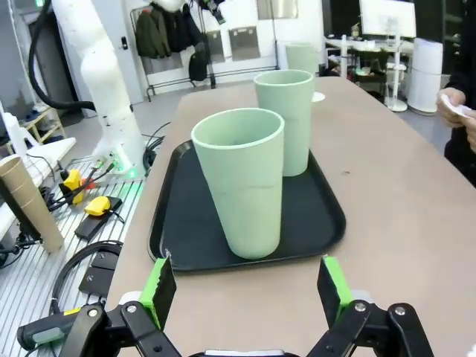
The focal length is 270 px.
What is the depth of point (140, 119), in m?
3.317
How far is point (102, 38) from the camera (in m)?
0.593
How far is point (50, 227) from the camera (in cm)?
54.4
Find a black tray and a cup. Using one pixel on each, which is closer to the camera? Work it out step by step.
Black tray: pixel (187, 230), depth ~ 37.2 cm
Cup: pixel (255, 174), depth ~ 23.2 cm
Depths: 23.2 < 37.2
Closer to the camera: cup
